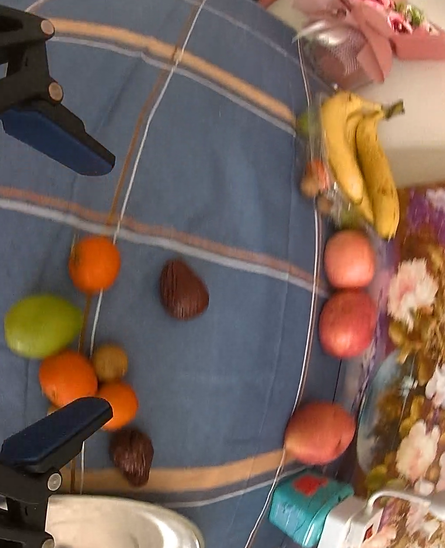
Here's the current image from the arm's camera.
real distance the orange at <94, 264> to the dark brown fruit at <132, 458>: 137 mm
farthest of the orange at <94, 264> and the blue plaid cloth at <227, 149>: the blue plaid cloth
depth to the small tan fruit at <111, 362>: 156 mm
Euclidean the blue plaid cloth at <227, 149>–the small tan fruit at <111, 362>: 220 mm
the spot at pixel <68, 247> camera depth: 164 mm
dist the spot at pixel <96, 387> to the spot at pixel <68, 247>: 98 mm
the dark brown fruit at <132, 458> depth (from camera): 148 mm
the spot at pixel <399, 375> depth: 261 mm
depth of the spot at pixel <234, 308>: 232 mm
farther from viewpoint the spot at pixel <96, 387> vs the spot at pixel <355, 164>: the spot at pixel <355, 164>
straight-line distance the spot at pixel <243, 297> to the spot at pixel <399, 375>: 230 mm
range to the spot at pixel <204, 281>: 220 mm
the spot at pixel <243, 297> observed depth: 238 mm
